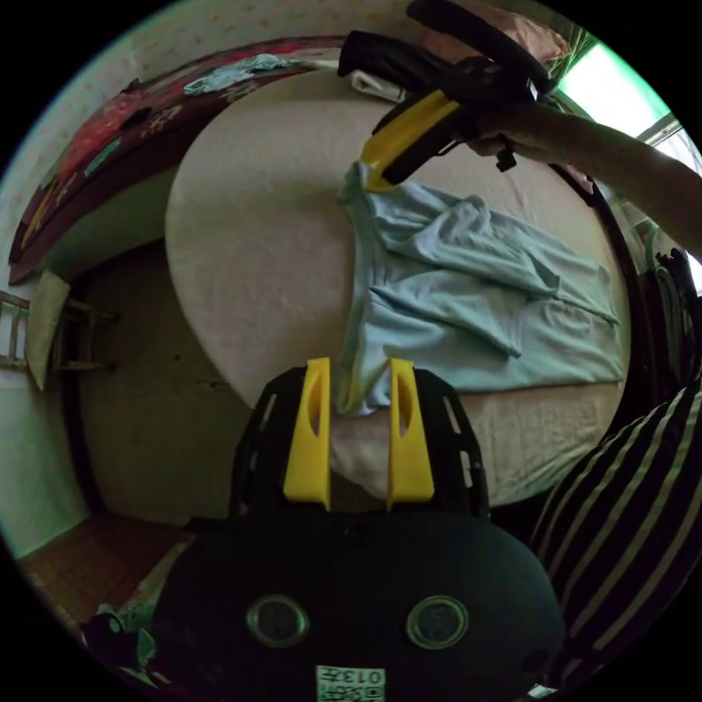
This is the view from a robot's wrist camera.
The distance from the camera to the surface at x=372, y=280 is 18.1 centimetres.
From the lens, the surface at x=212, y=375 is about 82.9 centimetres away.
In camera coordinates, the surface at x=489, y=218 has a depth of 21.0 centimetres.
